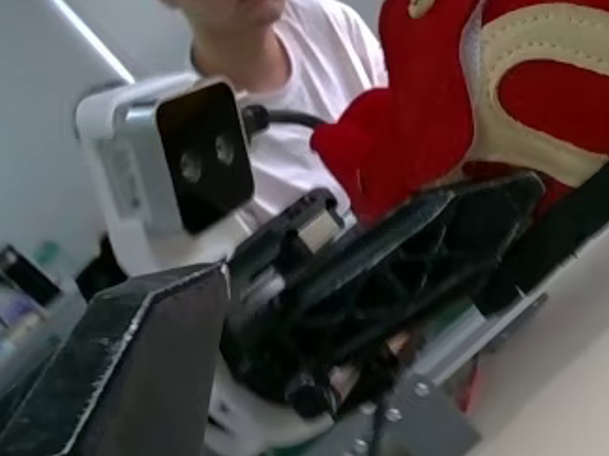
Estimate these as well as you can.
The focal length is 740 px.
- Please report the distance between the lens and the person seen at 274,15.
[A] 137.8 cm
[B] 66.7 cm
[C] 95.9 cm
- [C] 95.9 cm
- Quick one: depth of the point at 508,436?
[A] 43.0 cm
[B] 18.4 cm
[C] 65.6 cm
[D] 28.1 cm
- [A] 43.0 cm
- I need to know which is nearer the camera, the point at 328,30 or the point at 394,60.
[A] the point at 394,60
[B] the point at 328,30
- [A] the point at 394,60
